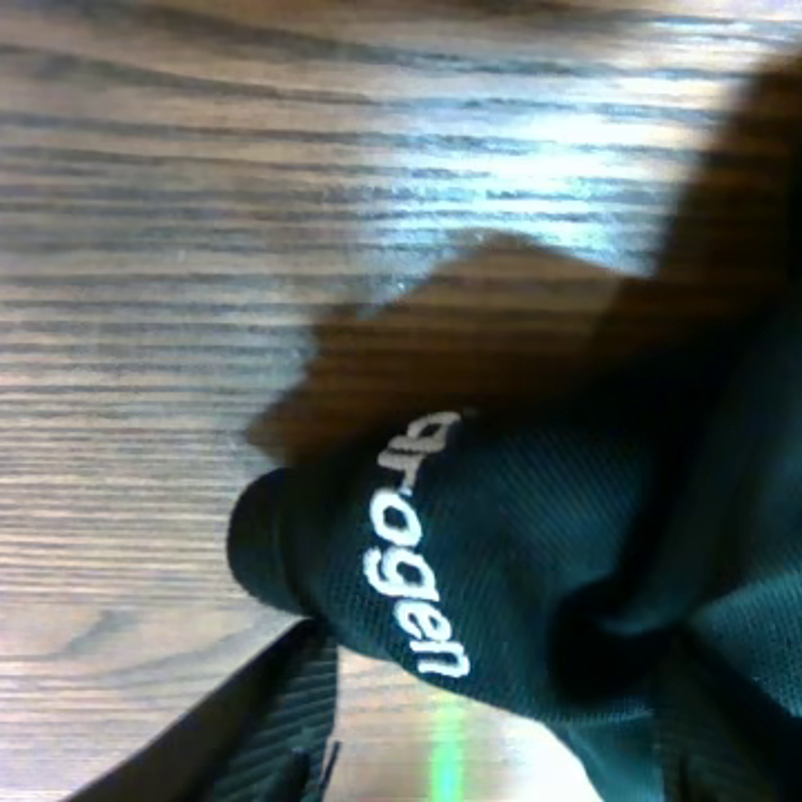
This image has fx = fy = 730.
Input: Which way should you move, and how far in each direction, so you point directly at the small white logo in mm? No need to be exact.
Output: 12 millimeters left and 16 millimeters up
